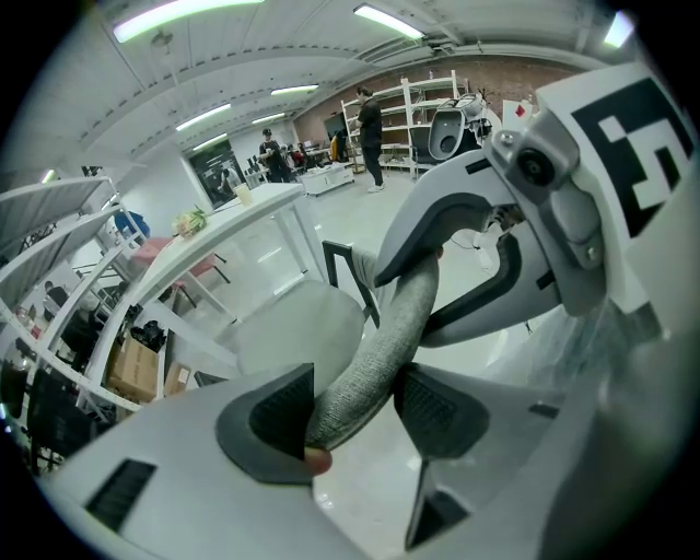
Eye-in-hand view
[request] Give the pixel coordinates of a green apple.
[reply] This photo doesn't show any green apple.
[request] Find any table. Give the pixel, then the depth in m.
[reply] (257, 207), 0.51 meters
[request] what is distance of the spot at pixel (290, 216) to the camera
[reply] I'd say 2.55 meters.
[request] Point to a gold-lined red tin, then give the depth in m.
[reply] I can't tell, because I don't see any gold-lined red tin.
